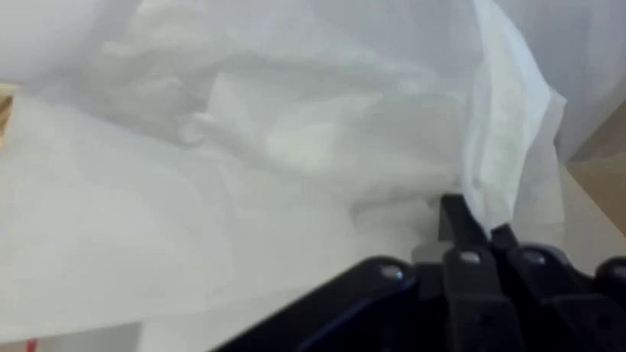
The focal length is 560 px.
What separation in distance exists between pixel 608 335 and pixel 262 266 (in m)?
0.106

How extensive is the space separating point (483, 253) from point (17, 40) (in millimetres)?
209

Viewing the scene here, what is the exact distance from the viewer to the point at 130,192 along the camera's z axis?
6.81 inches

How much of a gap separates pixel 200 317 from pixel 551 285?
0.545 feet

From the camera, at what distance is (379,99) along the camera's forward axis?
6.29 inches

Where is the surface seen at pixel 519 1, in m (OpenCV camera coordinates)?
(0.103, -0.087, 0.272)

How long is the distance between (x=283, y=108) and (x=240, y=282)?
5.5 centimetres

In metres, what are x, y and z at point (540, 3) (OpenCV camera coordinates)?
(0.115, -0.087, 0.273)

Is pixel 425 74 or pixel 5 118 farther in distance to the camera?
pixel 5 118

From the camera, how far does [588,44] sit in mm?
275

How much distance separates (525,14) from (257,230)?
0.607 ft

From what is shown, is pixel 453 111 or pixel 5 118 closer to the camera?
pixel 453 111

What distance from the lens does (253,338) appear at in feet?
0.329

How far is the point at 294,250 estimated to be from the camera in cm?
17.3

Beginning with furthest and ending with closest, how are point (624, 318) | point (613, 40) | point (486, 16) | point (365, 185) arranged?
point (613, 40)
point (365, 185)
point (486, 16)
point (624, 318)

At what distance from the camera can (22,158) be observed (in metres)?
0.169

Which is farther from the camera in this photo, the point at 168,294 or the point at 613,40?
the point at 613,40

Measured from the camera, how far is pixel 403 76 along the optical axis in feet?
0.514

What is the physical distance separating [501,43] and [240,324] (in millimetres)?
162

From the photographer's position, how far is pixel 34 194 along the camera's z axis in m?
0.169

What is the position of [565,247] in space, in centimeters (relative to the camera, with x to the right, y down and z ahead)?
(12.5, 3.6, 26.7)

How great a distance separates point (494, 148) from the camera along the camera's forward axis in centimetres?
14.6

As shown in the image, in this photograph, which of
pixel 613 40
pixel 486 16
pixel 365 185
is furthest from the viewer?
pixel 613 40
